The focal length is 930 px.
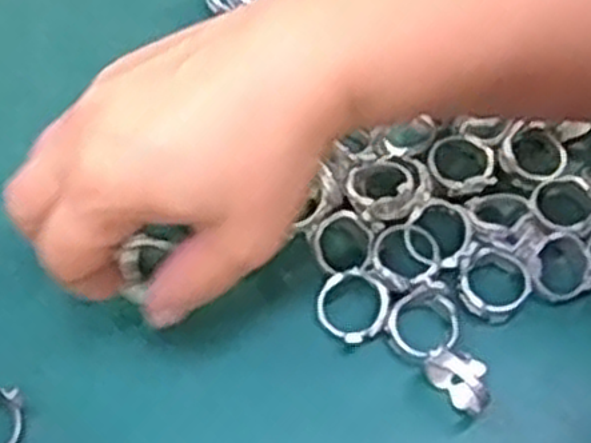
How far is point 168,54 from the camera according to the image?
287 mm

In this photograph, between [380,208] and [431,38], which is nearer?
[431,38]

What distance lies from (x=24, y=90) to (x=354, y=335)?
0.586 feet

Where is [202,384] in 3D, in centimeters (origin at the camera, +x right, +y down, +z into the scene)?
(-3.3, 5.8, 33.0)

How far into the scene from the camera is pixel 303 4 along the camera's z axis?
0.898 feet

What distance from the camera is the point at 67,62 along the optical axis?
1.312 ft

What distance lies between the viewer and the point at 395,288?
342 mm

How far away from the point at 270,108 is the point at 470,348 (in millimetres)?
129

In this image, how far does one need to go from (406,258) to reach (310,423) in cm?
7.5

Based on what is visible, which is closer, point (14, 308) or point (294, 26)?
point (294, 26)

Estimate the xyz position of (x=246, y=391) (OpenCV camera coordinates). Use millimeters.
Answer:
(-18, 60, 331)

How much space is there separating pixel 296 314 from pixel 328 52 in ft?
0.38

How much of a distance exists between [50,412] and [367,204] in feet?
0.46

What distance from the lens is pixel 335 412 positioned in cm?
33.0

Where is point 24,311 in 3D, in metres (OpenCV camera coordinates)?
(-0.102, 0.034, 0.342)

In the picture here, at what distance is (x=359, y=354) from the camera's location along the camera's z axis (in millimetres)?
340

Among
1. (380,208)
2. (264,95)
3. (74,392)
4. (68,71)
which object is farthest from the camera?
(68,71)

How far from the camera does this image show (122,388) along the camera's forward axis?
1.074 ft

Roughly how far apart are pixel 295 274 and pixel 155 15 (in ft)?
0.47

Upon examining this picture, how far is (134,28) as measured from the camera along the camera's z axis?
411 mm

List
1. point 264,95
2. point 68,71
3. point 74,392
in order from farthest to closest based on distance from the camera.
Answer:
point 68,71
point 74,392
point 264,95

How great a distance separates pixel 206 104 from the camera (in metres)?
0.27
